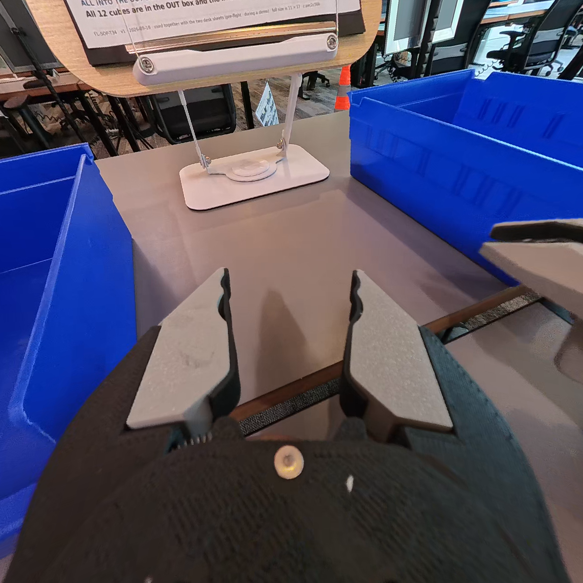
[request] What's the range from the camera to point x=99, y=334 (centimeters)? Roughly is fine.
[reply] roughly 14 cm
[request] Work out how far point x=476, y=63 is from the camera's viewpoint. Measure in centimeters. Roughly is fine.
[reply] roughly 350 cm
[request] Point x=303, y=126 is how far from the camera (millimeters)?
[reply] roughly 552 mm
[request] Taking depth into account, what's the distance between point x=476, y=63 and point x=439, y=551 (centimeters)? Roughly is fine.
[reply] roughly 546 cm
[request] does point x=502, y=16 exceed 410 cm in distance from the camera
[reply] nope
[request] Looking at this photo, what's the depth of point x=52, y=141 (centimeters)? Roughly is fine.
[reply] roughly 281 cm
